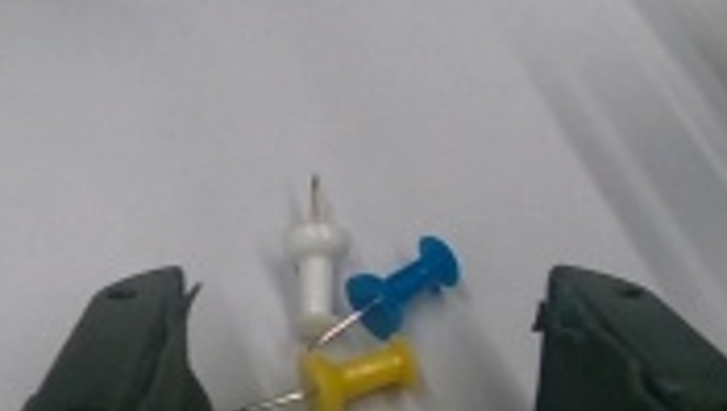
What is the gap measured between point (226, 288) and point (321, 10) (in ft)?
0.17

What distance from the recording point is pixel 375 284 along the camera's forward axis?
11.5 centimetres

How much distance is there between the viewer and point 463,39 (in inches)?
5.71

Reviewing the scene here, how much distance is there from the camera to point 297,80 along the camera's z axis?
0.454ft

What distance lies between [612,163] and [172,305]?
0.241 feet

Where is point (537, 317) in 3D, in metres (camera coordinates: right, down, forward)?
(0.021, 0.014, 0.113)

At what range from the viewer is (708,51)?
0.481 feet

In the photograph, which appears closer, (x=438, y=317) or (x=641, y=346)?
(x=641, y=346)

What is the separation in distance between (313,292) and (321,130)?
0.03 metres

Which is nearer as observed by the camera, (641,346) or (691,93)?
(641,346)

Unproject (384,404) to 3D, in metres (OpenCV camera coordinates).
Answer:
(0.002, 0.025, 0.111)

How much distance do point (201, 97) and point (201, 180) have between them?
0.01 meters

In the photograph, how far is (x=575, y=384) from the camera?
3.23 inches

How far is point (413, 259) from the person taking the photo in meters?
0.12

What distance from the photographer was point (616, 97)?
140mm

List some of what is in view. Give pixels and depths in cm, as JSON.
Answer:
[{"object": "yellow plastic pushpin", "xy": [355, 379], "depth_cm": 10.6}]

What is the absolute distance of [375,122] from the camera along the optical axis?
0.14 metres
